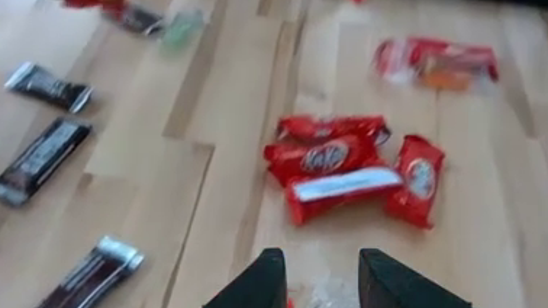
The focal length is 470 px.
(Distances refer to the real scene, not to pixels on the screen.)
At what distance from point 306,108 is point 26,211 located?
22.5cm

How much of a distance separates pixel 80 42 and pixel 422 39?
12.70 inches

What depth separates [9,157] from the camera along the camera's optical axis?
345 mm

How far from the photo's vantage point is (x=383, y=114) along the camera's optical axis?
0.401m

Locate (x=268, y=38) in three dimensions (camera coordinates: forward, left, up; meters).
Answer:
(0.464, 0.005, 0.111)

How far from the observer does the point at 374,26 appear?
490 mm

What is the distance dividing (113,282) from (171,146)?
12.0 cm

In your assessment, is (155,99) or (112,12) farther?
(112,12)

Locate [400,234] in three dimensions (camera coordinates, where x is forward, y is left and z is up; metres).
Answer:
(0.320, -0.087, -0.056)

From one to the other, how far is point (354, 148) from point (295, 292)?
0.375ft

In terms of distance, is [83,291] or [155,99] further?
[155,99]

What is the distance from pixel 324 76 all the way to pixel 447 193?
0.506 ft

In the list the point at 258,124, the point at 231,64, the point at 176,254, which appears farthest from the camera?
the point at 231,64

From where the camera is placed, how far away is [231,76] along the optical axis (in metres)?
0.422

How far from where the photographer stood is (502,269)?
30.6 cm

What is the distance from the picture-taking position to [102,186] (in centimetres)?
33.2

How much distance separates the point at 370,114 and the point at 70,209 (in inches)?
9.65

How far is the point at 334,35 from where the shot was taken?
475 mm

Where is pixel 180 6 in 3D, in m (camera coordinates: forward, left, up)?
(0.491, 0.095, 0.149)

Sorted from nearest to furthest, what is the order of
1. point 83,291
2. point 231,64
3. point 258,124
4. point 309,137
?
point 83,291
point 309,137
point 258,124
point 231,64

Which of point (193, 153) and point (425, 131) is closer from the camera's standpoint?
point (193, 153)

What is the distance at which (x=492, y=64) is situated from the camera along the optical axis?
439 millimetres

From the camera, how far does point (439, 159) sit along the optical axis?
0.359m
